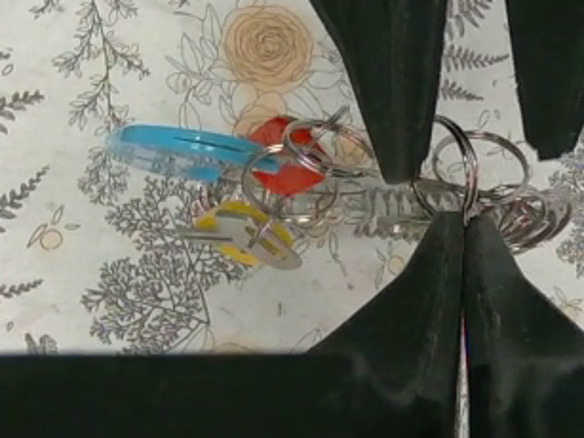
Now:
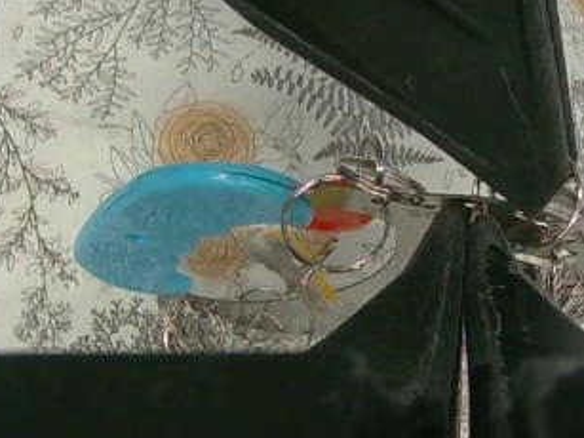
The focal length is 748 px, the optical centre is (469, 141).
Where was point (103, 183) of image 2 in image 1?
[171, 66]
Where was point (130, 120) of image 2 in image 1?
[203, 12]
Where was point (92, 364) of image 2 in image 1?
on the gripper
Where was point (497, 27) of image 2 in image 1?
moved
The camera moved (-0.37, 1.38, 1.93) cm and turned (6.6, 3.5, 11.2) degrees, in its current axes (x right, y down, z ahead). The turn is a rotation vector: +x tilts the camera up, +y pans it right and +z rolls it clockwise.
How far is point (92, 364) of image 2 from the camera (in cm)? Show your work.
Same point in image 1: it moves with the camera, so can't triangulate
Depth ≈ 3.5 cm
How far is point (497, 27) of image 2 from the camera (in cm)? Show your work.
Same point in image 1: it moved, so can't triangulate
Depth ≈ 13.9 cm
